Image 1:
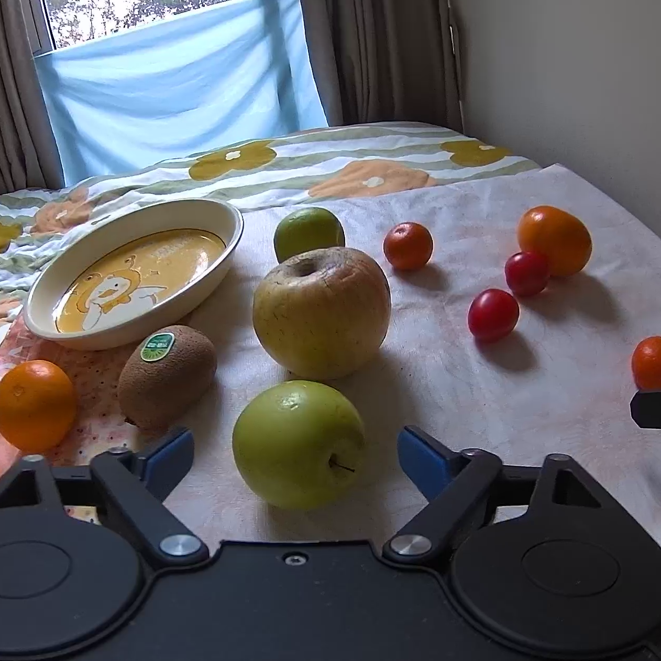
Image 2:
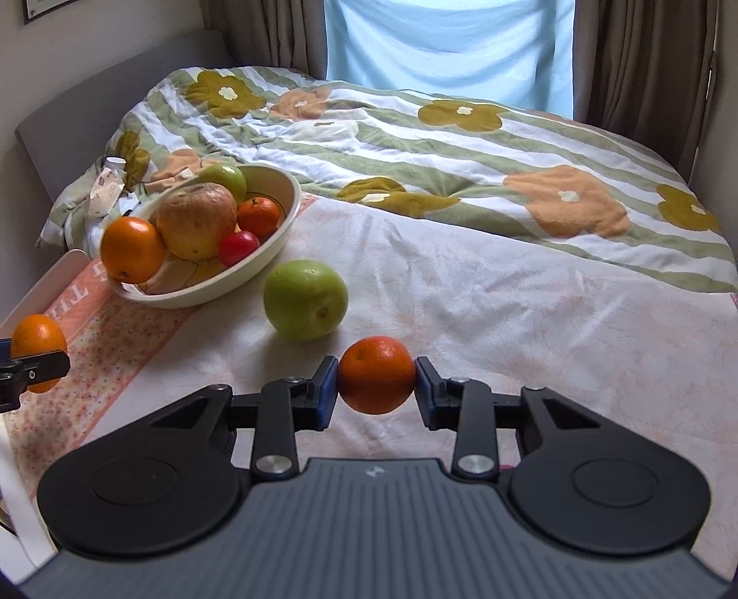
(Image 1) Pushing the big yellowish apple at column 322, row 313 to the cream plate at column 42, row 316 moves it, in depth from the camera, farther
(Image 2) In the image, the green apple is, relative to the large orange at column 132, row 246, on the right.
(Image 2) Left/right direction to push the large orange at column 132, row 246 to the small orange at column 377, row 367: right.
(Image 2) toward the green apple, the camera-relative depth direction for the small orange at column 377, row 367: farther
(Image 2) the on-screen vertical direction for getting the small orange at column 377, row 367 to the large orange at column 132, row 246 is up
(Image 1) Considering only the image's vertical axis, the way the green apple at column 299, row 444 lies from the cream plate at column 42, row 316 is down.
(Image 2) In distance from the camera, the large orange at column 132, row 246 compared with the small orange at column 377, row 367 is farther.
